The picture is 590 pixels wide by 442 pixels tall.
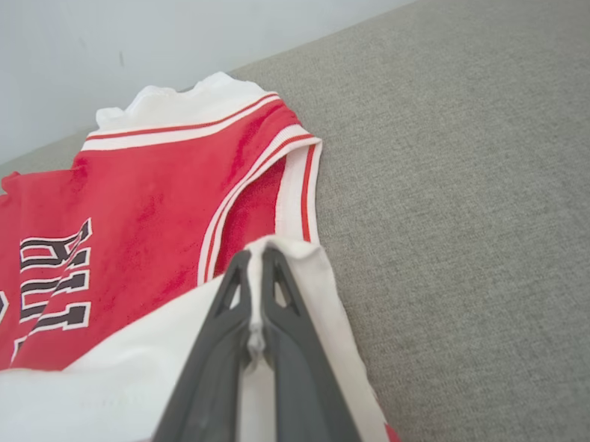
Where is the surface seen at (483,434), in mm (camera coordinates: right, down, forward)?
(63, 71, 118)

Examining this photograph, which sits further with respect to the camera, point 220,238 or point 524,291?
point 220,238

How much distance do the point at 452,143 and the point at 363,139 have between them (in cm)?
4.7

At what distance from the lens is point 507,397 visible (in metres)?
0.123

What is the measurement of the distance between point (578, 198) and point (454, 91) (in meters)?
0.097

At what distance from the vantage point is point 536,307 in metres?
0.139

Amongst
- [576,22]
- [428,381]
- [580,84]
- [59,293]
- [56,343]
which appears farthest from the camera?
[576,22]

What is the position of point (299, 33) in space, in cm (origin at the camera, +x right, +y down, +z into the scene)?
(0.5, -23.6, 47.8)

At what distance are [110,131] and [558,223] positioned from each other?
273mm

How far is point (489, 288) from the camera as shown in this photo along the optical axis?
0.147 meters

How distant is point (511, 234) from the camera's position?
159 mm

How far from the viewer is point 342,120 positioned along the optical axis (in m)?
0.235

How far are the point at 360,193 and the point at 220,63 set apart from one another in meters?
0.376

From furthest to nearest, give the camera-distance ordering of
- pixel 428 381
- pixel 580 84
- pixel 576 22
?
pixel 576 22
pixel 580 84
pixel 428 381

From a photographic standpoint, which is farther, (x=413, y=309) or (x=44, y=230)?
(x=44, y=230)

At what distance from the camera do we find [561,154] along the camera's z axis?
179 mm

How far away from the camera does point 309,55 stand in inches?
12.28

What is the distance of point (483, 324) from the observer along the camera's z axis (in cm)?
13.9

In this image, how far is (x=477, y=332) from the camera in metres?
0.137

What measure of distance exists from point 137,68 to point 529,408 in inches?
20.59

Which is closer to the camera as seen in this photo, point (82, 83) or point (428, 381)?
point (428, 381)

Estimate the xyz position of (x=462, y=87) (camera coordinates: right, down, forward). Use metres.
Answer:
(0.099, -0.079, 0.228)

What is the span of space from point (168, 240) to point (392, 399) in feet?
0.435
